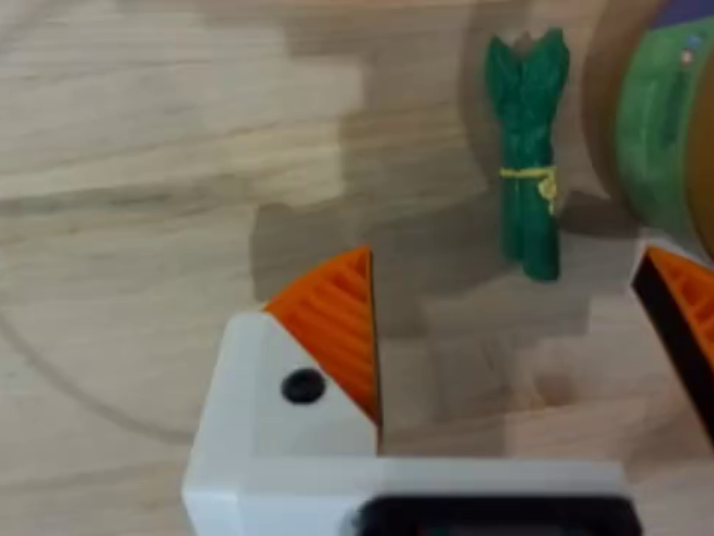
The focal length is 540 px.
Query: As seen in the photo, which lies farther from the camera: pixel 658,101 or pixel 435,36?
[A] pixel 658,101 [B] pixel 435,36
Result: B
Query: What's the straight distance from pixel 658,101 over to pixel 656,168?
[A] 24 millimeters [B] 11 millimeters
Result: A
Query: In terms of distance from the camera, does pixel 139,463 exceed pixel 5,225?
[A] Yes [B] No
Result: A
